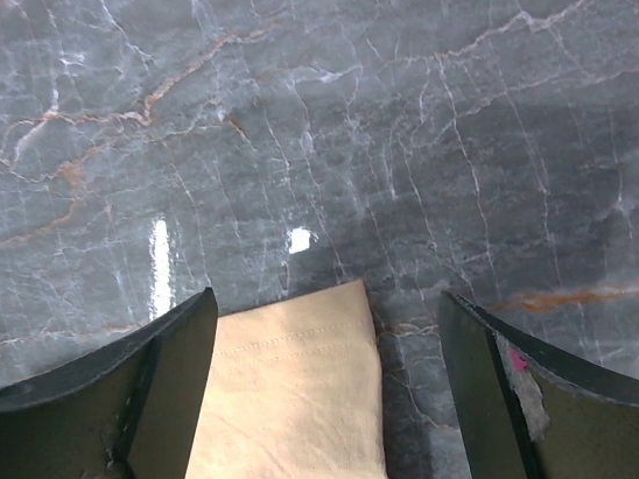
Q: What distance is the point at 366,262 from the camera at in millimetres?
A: approximately 159 millimetres
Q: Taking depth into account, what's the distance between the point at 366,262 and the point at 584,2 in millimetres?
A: approximately 101 millimetres
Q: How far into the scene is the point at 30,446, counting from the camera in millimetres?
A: approximately 59 millimetres
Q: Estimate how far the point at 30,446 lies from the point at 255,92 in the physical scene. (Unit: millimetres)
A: approximately 132 millimetres
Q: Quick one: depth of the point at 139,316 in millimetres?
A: approximately 197 millimetres
